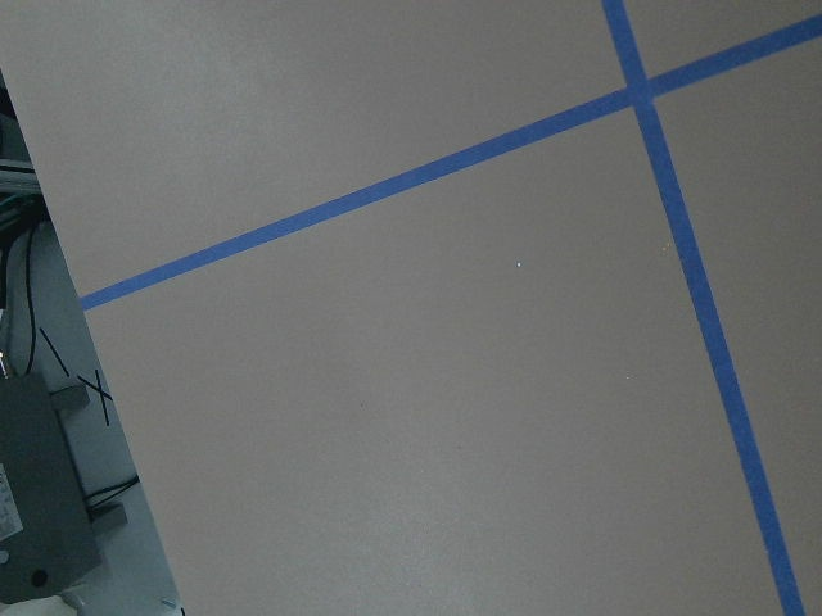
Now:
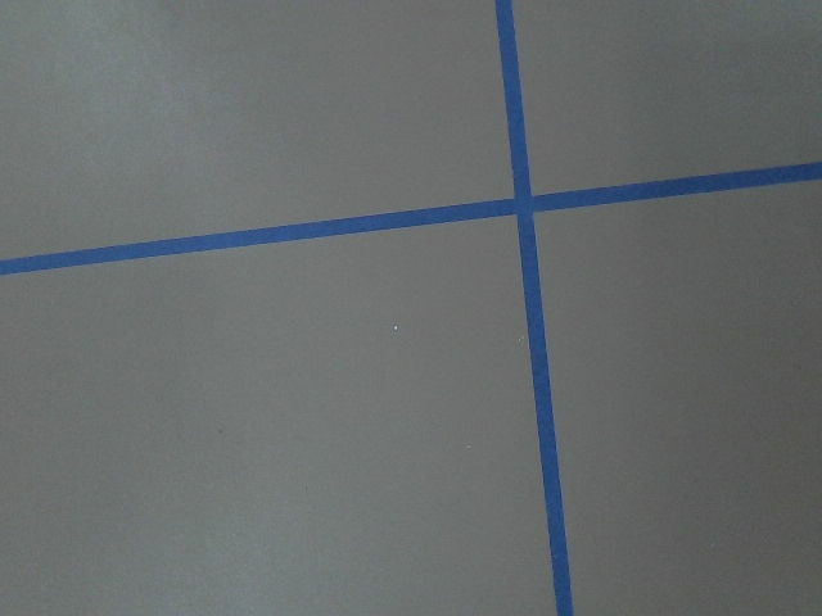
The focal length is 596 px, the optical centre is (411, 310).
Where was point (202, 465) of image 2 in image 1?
[350, 442]
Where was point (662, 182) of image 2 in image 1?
[811, 20]
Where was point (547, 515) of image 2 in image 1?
[734, 438]
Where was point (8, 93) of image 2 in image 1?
[90, 118]
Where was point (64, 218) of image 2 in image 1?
[169, 227]
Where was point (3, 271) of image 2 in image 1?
[128, 291]
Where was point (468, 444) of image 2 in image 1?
[625, 375]
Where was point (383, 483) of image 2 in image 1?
[538, 431]
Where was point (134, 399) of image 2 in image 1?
[273, 389]
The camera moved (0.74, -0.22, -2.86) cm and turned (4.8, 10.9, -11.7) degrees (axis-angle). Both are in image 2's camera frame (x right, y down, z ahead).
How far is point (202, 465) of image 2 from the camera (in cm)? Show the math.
Same point in image 1: (350, 442)
Lens distortion: small
With the camera's turn undone = (350, 442) rotated by (-4.8, -10.9, 11.7) degrees = (197, 474)
Disparity in y = 474 - 465 = 9 px, too small to triangulate
Depth ~ 39.9 cm
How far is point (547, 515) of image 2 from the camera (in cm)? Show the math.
Same point in image 1: (734, 438)
Lens distortion: small
With the camera's turn undone = (734, 438) rotated by (-4.8, -10.9, 11.7) degrees = (571, 528)
Disparity in x = 571 - 547 = 24 px
Pixels from centre = 571 - 411 = 160 px
Depth = (focal length * move right - pixels from centre * move ahead) / disparity = (596 * 0.74 - 160 * (-2.86)) / 24 = (441.04 - (-457.6)) / 24 = 898.64 / 24 = 37.4 cm
